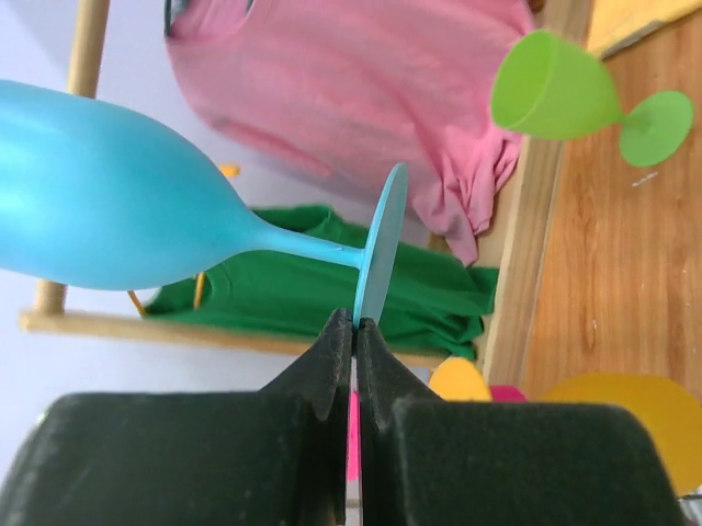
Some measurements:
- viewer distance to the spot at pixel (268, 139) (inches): 26.1
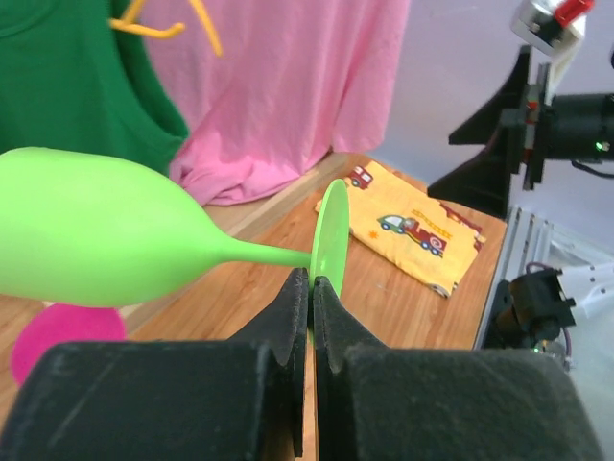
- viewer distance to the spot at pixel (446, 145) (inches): 30.9
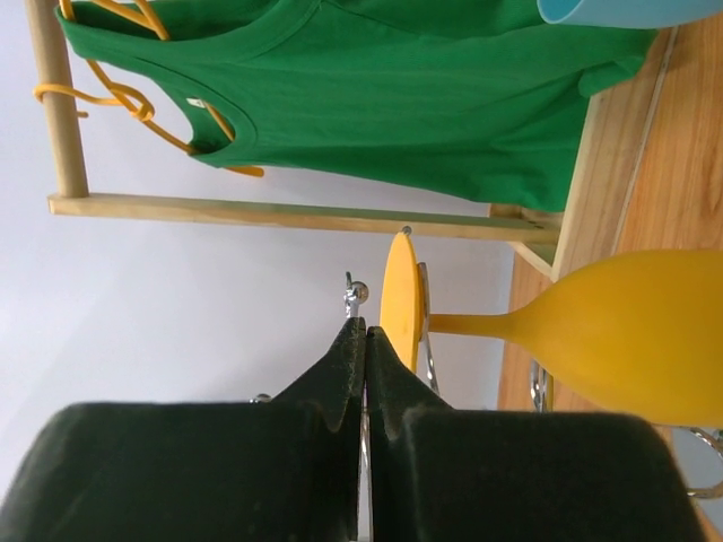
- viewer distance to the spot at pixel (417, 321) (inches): 5.9
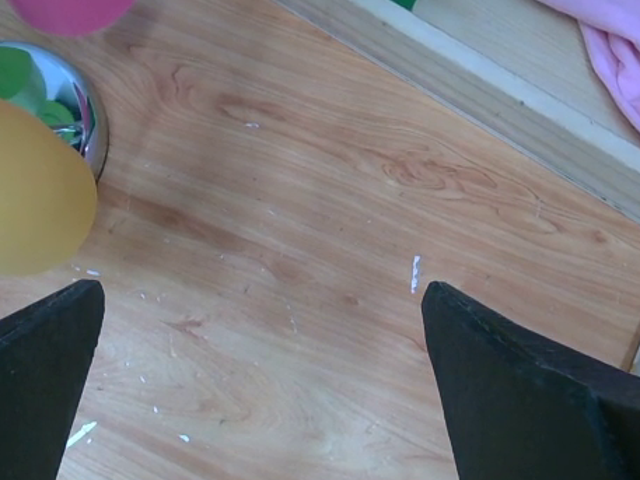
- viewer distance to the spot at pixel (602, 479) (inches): 2.8
